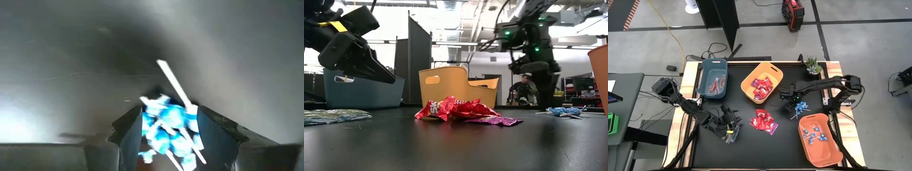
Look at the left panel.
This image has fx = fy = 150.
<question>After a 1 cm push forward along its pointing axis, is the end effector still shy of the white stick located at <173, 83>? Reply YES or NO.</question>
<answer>YES</answer>
